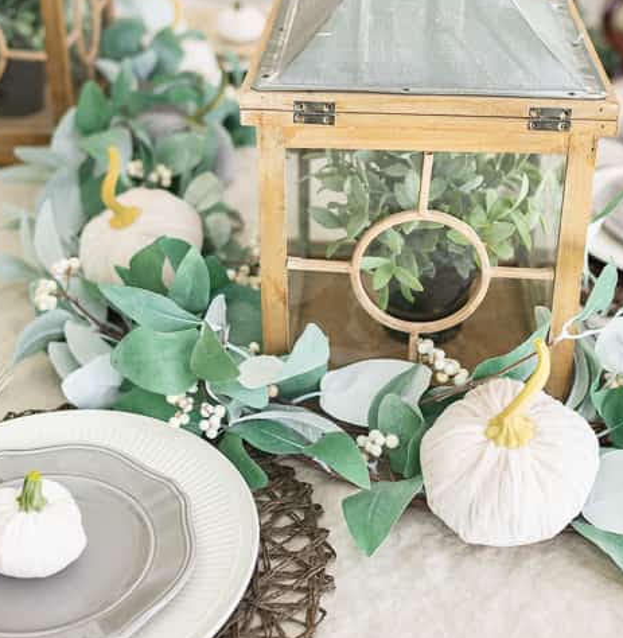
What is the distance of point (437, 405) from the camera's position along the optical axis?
2.67 feet

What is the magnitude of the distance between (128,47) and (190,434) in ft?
2.29

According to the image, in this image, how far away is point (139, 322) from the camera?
2.62 ft

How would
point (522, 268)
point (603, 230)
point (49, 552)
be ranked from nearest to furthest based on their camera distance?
point (49, 552), point (522, 268), point (603, 230)

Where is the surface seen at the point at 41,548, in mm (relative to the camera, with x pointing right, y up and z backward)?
(-161, -136, -654)

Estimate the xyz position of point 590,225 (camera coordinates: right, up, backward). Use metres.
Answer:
(0.21, 0.07, -0.82)

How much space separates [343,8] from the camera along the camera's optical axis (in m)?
0.73

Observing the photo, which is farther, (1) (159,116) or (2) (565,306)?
(1) (159,116)

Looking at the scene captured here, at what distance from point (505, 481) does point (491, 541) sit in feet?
0.16

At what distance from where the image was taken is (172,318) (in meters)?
0.81

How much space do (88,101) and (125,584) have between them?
612 millimetres

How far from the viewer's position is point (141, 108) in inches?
45.8

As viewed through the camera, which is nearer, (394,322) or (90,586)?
(90,586)

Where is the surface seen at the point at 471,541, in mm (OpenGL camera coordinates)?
(105, -146, -718)

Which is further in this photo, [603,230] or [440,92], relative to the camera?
[603,230]

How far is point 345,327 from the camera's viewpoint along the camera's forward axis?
825 mm

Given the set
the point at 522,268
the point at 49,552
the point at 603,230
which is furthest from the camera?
the point at 603,230

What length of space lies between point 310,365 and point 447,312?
0.37 feet

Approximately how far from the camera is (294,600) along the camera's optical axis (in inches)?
27.6

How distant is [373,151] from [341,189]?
4 cm

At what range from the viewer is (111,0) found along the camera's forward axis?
4.54 ft

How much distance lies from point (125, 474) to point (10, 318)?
1.05ft

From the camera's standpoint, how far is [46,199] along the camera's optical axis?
1.01 meters
